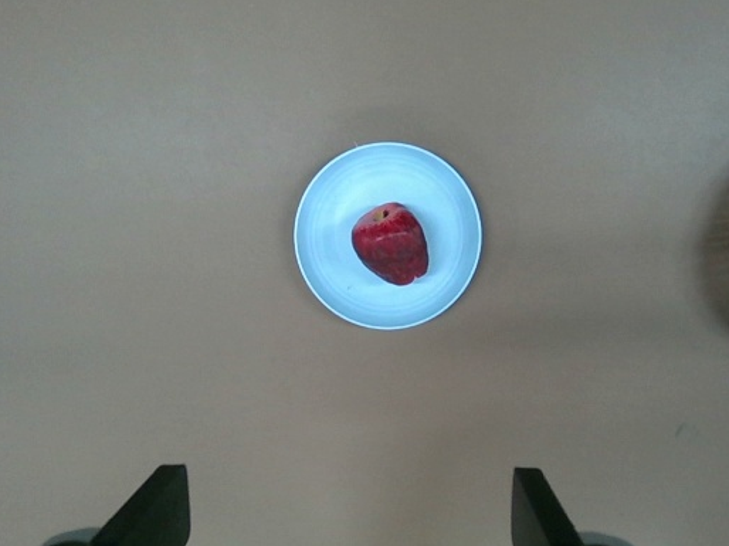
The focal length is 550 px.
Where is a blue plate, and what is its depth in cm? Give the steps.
Pixel: (332, 251)
Edges: (294, 236), (482, 236)
Size in the image = 482 - 294 = 188 px
True size ≈ 20.0 cm
Depth = focal length · true size / size in the image = 550 · 20.0 / 188 = 58.5 cm
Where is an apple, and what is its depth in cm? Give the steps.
Pixel: (392, 243)
Edges: (372, 211), (412, 279)
Size in the image = √((412 - 372)² + (279 - 211)²) = 79 px
True size ≈ 8.0 cm
Depth = focal length · true size / size in the image = 550 · 8.0 / 79 = 55.7 cm
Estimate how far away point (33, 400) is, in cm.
64.6
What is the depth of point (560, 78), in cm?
57.1
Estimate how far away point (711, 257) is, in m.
0.61
